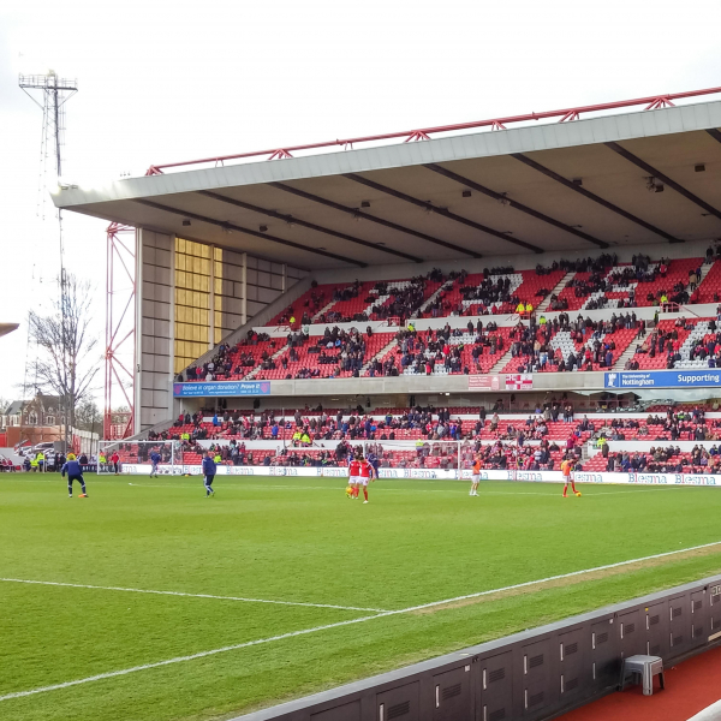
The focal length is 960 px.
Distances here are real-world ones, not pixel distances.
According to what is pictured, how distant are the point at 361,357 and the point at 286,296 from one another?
11.8 m

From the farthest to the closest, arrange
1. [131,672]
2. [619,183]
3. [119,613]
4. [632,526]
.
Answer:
[619,183] → [632,526] → [119,613] → [131,672]

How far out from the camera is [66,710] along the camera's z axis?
6953 millimetres

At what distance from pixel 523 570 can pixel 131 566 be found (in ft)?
19.0

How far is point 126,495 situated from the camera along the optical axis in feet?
108

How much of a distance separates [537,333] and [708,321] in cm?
887

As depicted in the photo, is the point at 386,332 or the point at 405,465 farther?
the point at 386,332

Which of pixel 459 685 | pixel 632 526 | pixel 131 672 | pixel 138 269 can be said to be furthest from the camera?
pixel 138 269

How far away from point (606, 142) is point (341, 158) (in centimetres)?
1144

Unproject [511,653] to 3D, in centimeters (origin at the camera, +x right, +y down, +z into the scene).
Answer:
(110, 214, 704)

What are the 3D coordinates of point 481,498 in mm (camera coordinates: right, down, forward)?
(3835, 4369, 30609)

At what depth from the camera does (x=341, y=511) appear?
25.3 m

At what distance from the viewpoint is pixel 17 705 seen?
7.08 m

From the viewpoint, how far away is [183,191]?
152 ft

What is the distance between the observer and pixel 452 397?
54281mm

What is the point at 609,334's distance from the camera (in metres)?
50.7

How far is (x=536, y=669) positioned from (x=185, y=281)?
2088 inches

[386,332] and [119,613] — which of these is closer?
[119,613]

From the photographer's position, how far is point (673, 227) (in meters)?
51.7

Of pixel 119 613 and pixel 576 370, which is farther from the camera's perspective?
pixel 576 370

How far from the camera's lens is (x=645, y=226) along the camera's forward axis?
5138 cm

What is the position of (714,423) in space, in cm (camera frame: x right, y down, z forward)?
(1633, 291, 4447)

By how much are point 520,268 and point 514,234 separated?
18.5ft
